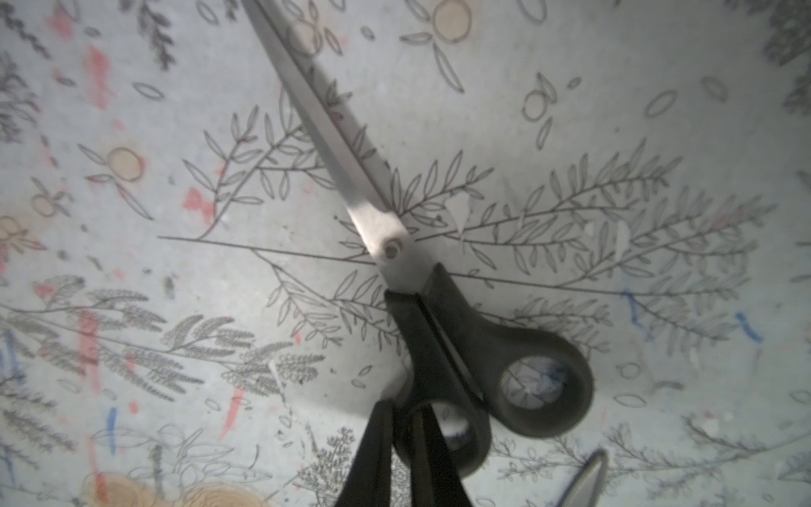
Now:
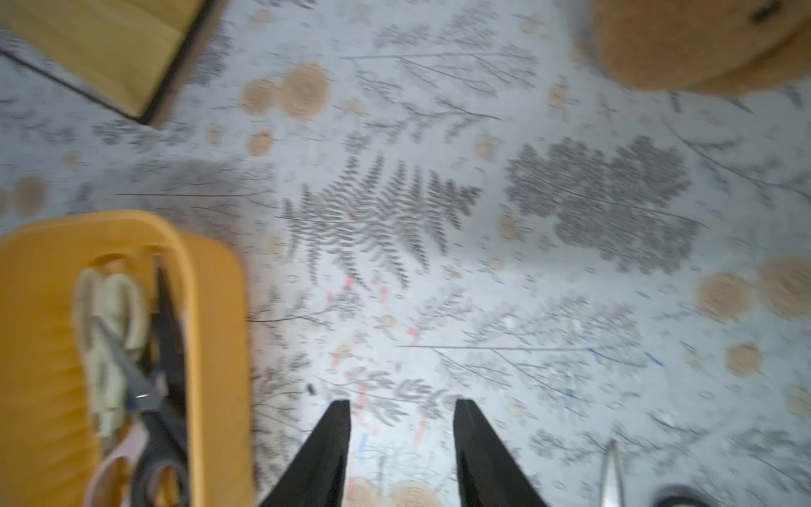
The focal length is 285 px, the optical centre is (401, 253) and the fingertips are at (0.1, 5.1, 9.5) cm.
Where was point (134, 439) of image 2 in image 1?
out of view
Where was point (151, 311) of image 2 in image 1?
out of view
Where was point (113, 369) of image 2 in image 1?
out of view
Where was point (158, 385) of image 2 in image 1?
out of view
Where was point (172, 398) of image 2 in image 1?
out of view
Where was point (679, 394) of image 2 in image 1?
[756, 392]
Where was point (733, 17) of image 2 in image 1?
out of view
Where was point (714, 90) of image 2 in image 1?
out of view
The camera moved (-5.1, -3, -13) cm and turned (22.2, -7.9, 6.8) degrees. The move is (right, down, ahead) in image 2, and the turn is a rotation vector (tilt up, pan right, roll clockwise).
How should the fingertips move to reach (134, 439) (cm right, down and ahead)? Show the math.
Match in image 1: out of view, so can't triangulate
Depth by eye ~ 21.0 cm
Right of the camera ~ -19.8 cm
Down from the camera ~ 12.9 cm
Offset = (right, down, depth) - fingertips = (-19.8, 12.9, 21.0) - (0.1, 5.1, 9.5) = (-19.9, 7.8, 11.5) cm
Would the fingertips close on that exact spot? no
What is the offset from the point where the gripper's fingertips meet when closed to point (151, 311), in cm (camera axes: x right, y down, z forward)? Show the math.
Match in image 1: out of view, so can't triangulate
Depth by eye ~ 23.4 cm
Right of the camera ~ -20.7 cm
Down from the camera ~ 4.5 cm
Offset = (right, down, depth) - fingertips = (-20.7, 4.5, 23.4) - (0.1, 5.1, 9.5) = (-20.8, -0.6, 13.9) cm
Would the fingertips close on that exact spot? no
